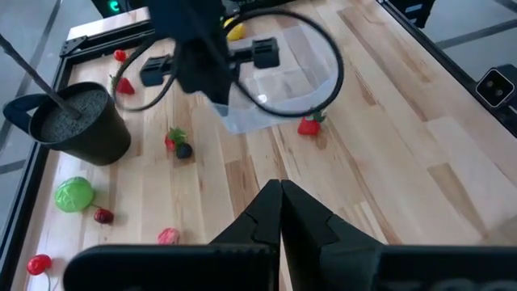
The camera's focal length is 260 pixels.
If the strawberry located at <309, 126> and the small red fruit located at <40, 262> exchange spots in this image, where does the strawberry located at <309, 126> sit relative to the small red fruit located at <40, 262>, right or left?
left
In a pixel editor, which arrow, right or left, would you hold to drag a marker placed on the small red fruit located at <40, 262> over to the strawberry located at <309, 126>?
right
